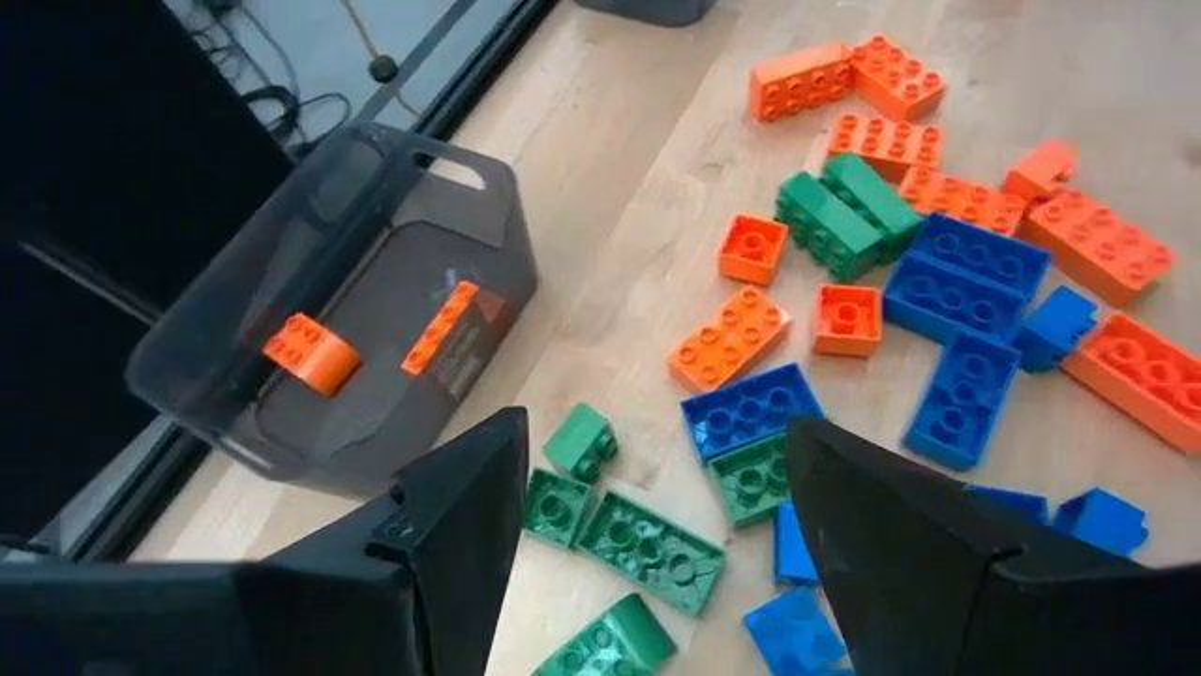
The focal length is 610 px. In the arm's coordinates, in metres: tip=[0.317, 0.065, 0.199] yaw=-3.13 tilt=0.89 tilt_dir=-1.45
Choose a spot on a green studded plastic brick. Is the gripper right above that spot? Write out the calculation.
Green studded plastic brick: pixel (665, 560)
Spot straight below the gripper: (690, 605)
Offset right in the image ≈ -0.010 m
Offset up in the image ≈ 0.021 m
Image right, in the arm's axes = (cos(yaw), sin(yaw)) = (cos(-3.13), sin(-3.13)) = (-1.000, -0.012)
Image up, in the arm's axes = (-sin(yaw), cos(yaw)) = (0.012, -1.000)
Move = offset right × image right + offset up × image up = -0.010 × (-1.000, -0.012) + 0.021 × (0.012, -1.000) = (0.010, -0.021) m
New position = tip + move = (0.317, 0.065) + (0.010, -0.021) = (0.327, 0.044) m
Length of the move = √(0.010² + (-0.021)²) = 0.023 m
Lined up (within 0.02 m)? 0.023 ≥ 0.02, so no
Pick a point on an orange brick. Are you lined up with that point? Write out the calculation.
Orange brick: pixel (727, 346)
Spot straight below the gripper: (690, 605)
Offset right in the image ≈ 0.029 m
Offset up in the image ≈ 0.128 m
Image right, in the arm's axes = (cos(yaw), sin(yaw)) = (cos(-3.13), sin(-3.13)) = (-1.000, -0.012)
Image up, in the arm's axes = (-sin(yaw), cos(yaw)) = (0.012, -1.000)
Move = offset right × image right + offset up × image up = 0.029 × (-1.000, -0.012) + 0.128 × (0.012, -1.000) = (-0.027, -0.128) m
New position = tip + move = (0.317, 0.065) + (-0.027, -0.128) = (0.290, -0.063) m
Length of the move = √((-0.027)² + (-0.128)²) = 0.131 m
Lined up (within 0.02 m)? 0.131 ≥ 0.02, so no
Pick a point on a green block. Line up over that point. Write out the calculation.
Green block: pixel (582, 447)
Spot straight below the gripper: (690, 605)
Offset right in the image ≈ -0.048 m
Offset up in the image ≈ 0.073 m
Image right, in the arm's axes = (cos(yaw), sin(yaw)) = (cos(-3.13), sin(-3.13)) = (-1.000, -0.012)
Image up, in the arm's axes = (-sin(yaw), cos(yaw)) = (0.012, -1.000)
Move = offset right × image right + offset up × image up = -0.048 × (-1.000, -0.012) + 0.073 × (0.012, -1.000) = (0.049, -0.072) m
New position = tip + move = (0.317, 0.065) + (0.049, -0.072) = (0.366, -0.007) m
Length of the move = √(0.049² + (-0.072)²) = 0.087 m
Lined up already (within 0.02 m)? 0.087 ≥ 0.02, so no
